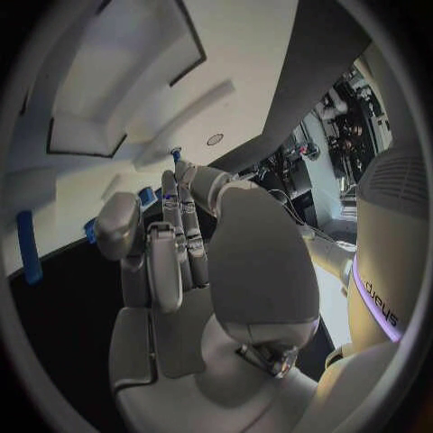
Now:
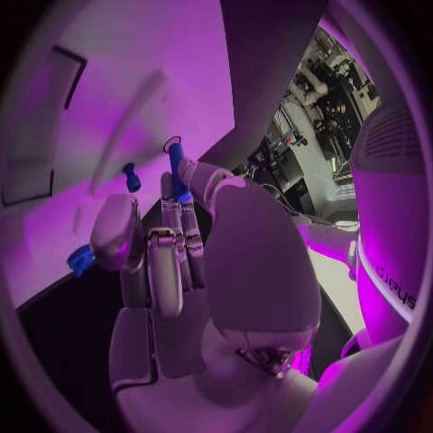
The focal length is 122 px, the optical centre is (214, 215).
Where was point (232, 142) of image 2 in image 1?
[255, 145]
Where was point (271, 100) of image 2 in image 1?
[296, 117]
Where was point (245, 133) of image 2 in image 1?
[267, 139]
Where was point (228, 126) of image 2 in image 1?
[257, 133]
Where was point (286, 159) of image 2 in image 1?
[297, 168]
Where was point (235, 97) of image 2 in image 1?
[270, 111]
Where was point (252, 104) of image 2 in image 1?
[280, 118]
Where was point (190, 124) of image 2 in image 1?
[232, 127]
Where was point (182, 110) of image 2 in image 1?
[232, 115]
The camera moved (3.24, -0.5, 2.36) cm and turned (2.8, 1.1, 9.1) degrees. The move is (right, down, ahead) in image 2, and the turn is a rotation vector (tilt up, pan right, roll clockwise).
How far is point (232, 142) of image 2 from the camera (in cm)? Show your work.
Match in image 1: (255, 145)
Lens distortion: too large to triangulate
Depth ≈ 26.6 cm
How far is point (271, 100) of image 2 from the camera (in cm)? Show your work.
Match in image 1: (296, 117)
Lens distortion: too large to triangulate
Depth ≈ 18.6 cm
